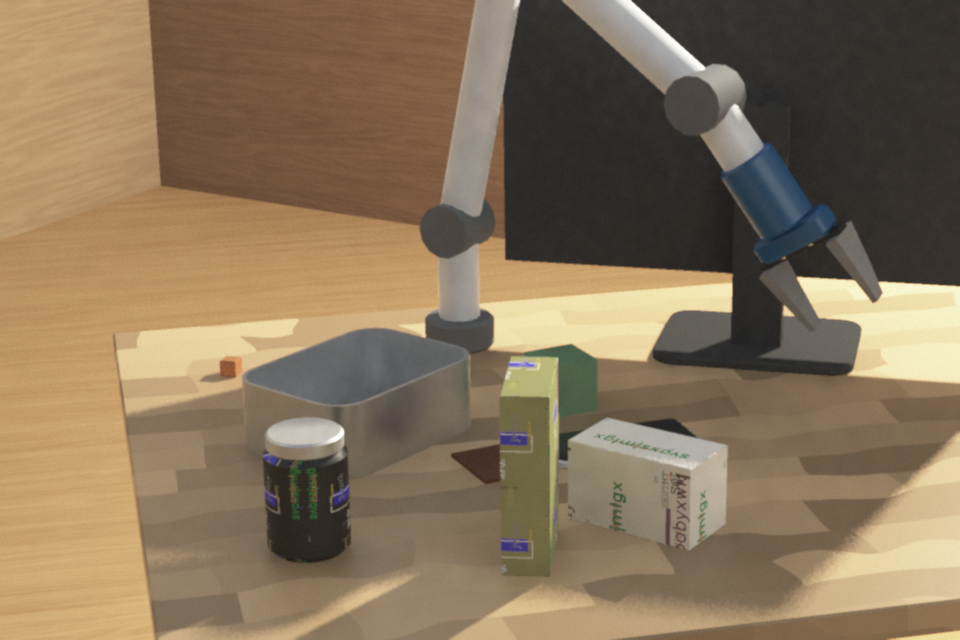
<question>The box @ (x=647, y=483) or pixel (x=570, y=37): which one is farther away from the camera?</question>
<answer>Pixel (x=570, y=37).</answer>
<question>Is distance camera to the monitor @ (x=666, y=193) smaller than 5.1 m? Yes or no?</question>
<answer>Yes.</answer>
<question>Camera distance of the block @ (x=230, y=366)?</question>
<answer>2.16 m.</answer>
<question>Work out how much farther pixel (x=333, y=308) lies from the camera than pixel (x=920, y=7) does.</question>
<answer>2.56 m.</answer>
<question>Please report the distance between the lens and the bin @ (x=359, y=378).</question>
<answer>2.09 m.</answer>
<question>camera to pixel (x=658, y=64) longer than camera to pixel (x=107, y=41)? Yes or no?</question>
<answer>No.</answer>
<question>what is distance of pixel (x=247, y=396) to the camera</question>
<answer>1.94 m.</answer>
